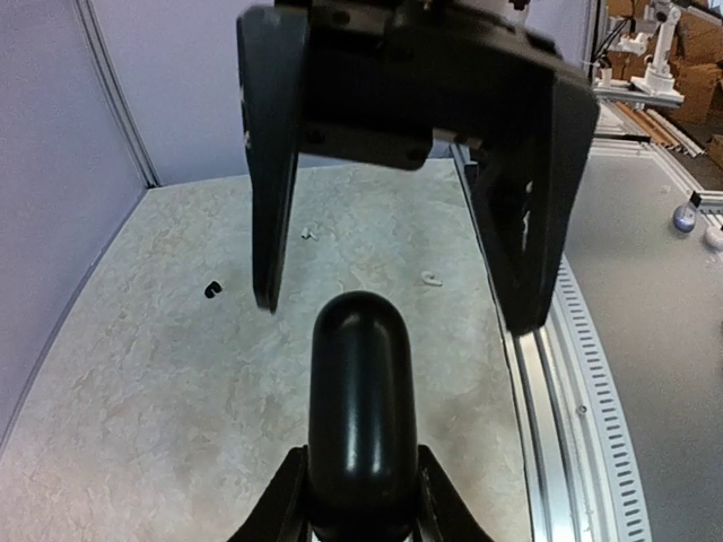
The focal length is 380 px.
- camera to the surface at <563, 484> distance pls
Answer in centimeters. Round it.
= 30
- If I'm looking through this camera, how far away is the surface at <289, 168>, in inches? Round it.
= 4
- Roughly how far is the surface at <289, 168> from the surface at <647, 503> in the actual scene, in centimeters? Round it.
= 45
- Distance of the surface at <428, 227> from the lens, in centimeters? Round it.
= 60
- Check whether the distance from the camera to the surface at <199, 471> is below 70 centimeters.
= yes
